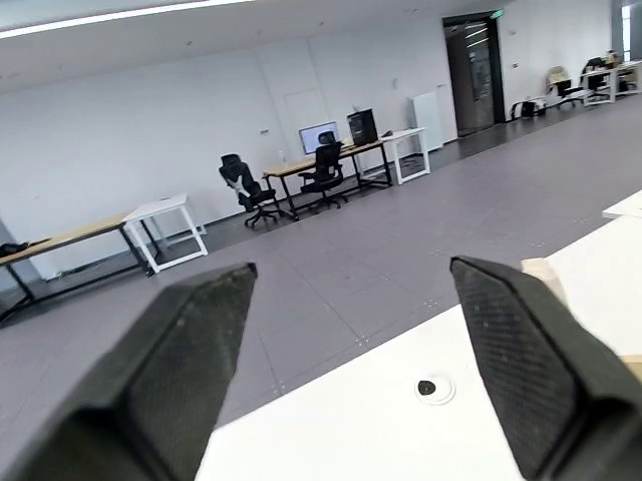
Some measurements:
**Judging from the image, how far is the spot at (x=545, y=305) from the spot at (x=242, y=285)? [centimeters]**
7.7

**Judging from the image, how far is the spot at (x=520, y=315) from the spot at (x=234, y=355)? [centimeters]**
7.1

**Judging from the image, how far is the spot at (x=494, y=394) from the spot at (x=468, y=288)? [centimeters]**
2.8

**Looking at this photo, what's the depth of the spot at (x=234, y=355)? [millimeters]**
83

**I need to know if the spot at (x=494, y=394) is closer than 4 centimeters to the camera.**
No

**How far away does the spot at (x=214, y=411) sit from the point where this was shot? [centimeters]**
7.1

